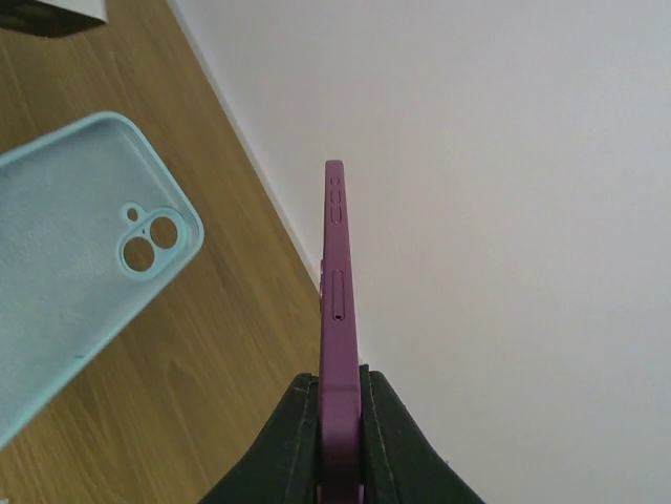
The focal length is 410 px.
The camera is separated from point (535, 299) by 43cm.
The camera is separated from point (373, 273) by 52cm.
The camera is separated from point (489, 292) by 45cm.
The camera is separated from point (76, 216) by 16cm.
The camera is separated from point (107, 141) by 18cm.
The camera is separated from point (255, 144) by 57cm.
